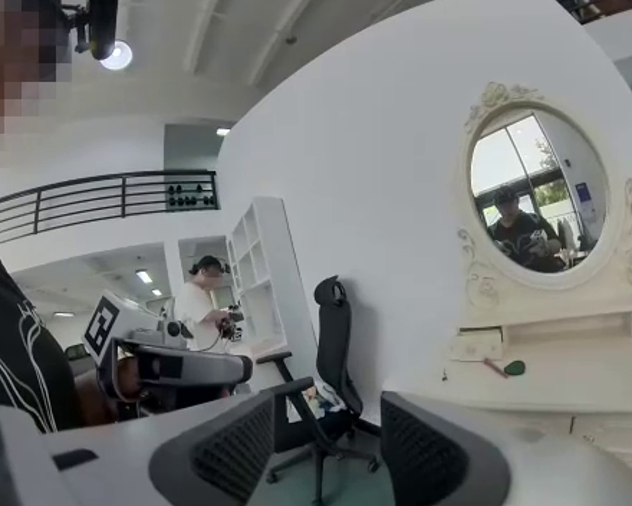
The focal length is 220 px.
What's the depth of the point at <398, 193> in this frame? Use a full sentence. Answer: The point at <398, 193> appears at a camera distance of 39.5 inches.
Any idea how far the point at <424, 124> is from the point at <398, 193>? Use a full sentence. Answer: In the real scene, the point at <424, 124> and the point at <398, 193> are separated by 13.3 inches, point to point.
Is the distance from the camera to the point at <506, 381> greater than the distance to the point at <424, 124>? Answer: No.
